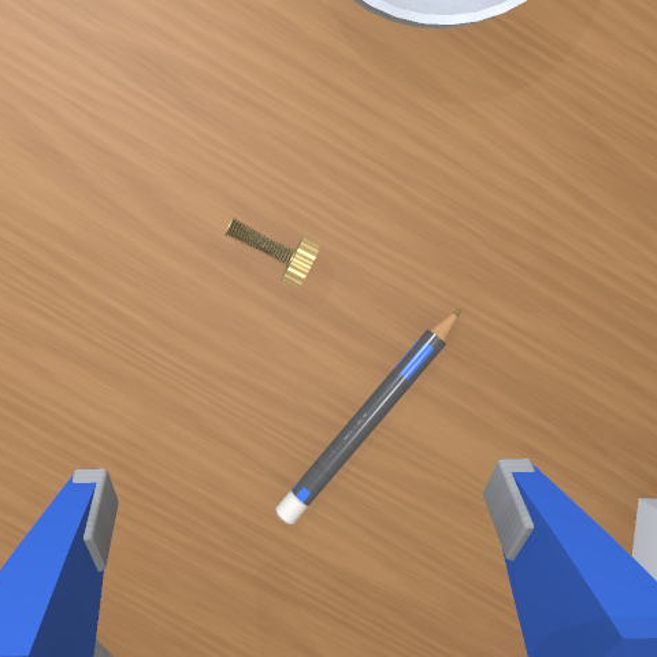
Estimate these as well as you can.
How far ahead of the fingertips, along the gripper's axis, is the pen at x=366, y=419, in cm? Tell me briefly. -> 6.5 cm or so.
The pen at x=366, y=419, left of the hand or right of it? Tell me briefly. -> The answer is right.
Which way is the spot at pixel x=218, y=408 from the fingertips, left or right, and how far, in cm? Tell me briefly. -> 2.6 cm to the left.
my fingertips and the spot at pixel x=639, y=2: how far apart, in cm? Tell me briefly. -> My estimate: 23.0 cm.
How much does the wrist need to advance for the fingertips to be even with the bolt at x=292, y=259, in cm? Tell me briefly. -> Estimated 9.8 cm.
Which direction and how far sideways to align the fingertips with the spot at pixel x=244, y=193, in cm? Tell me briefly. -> My estimate is 1.4 cm to the left.
